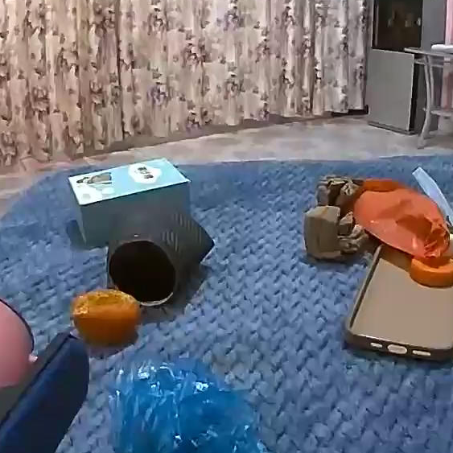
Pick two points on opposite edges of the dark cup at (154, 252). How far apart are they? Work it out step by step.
True span ≈ 6.2 cm
Edge pixels: (119, 227), (188, 277)
Apparent span = √((188 − 119)² + (277 − 227)²) = 85 px
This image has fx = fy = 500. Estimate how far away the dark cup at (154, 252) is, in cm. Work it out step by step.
Distance from the camera = focal length × true span / apparent span = 500 × 6.2 / 85 = 36.5 cm
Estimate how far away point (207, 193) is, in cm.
54.5
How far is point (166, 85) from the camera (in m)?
2.59
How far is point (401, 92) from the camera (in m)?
2.98
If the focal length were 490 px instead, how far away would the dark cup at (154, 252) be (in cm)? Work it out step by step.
Distance from the camera = focal length × true span / apparent span = 490 × 6.2 / 85 = 35.7 cm
